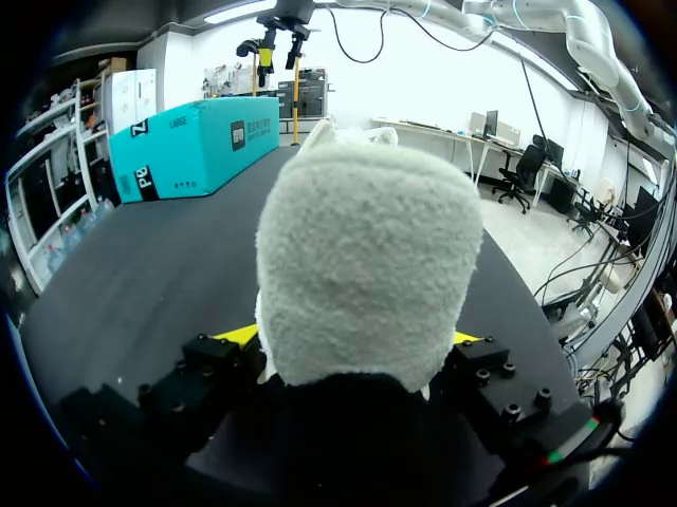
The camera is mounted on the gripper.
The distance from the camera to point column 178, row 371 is 2.0in.
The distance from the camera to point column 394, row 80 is 89.2in.
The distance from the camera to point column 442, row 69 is 81.8in.
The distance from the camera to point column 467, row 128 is 100.2in.
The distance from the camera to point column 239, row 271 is 6.9in.
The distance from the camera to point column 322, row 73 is 79.0in.
